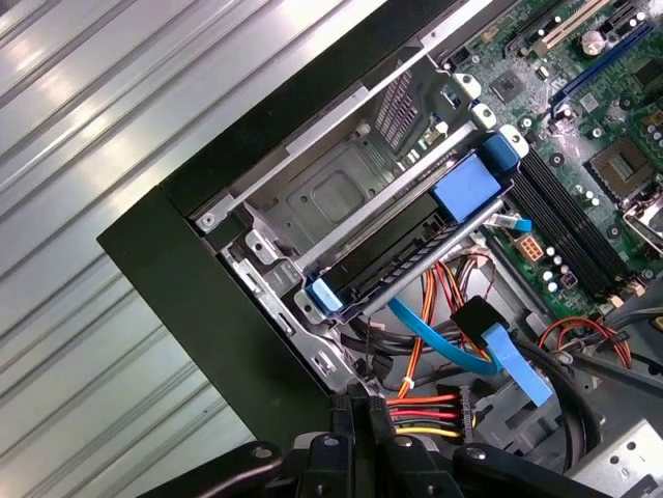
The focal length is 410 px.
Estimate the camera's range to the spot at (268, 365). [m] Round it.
0.17
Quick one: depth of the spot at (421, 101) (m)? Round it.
0.23
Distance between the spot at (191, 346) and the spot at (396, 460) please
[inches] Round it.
4
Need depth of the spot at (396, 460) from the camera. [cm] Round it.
10
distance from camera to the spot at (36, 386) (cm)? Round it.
34
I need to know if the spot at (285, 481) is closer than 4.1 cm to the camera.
No
